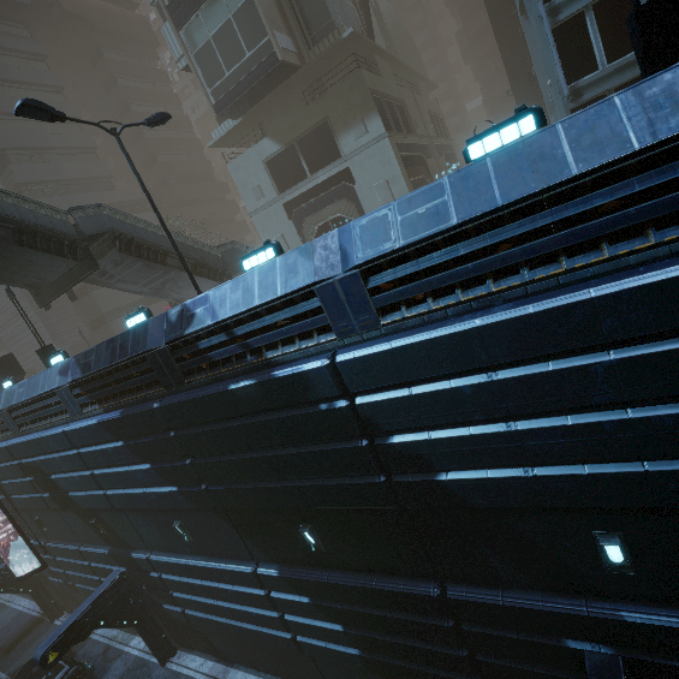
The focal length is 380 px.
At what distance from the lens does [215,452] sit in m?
10.3

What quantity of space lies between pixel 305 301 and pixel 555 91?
53.5 feet

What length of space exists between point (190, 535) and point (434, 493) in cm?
966

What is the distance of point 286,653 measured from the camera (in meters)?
13.8

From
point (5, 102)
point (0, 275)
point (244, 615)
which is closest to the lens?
point (244, 615)

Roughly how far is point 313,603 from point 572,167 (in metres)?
12.3

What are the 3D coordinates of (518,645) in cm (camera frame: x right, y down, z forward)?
(378, 649, 848)

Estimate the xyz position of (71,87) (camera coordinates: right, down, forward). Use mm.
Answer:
(-33040, -31107, 45379)

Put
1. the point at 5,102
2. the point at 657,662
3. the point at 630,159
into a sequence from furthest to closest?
1. the point at 5,102
2. the point at 657,662
3. the point at 630,159

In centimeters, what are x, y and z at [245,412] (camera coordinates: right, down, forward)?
(-223, 172, 907)

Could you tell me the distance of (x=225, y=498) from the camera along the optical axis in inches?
431

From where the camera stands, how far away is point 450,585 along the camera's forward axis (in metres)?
8.91

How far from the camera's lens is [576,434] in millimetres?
6058

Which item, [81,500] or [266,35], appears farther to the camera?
[266,35]

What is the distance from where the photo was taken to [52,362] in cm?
1616

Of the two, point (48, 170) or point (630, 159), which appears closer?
point (630, 159)

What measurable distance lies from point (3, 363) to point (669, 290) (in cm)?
2898

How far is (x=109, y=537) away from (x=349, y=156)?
24.3 metres

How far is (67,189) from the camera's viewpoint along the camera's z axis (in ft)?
113

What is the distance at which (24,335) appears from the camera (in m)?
35.0

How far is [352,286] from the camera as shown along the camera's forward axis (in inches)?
277

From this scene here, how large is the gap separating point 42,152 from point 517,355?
43846 mm

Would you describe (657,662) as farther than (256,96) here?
No
